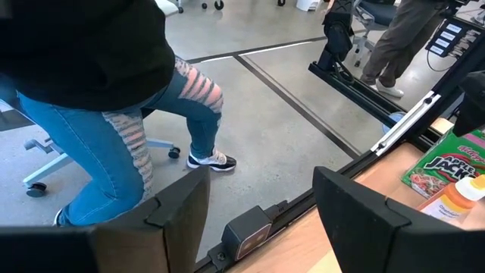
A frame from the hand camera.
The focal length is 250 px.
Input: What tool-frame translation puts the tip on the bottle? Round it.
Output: Right 27 cm, down 14 cm, forward 17 cm.
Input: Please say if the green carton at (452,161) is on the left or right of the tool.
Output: Right.
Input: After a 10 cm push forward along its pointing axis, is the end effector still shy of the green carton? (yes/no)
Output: Yes.
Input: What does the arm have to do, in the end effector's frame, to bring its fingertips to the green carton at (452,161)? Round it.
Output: Right 30 cm, down 11 cm, forward 23 cm.
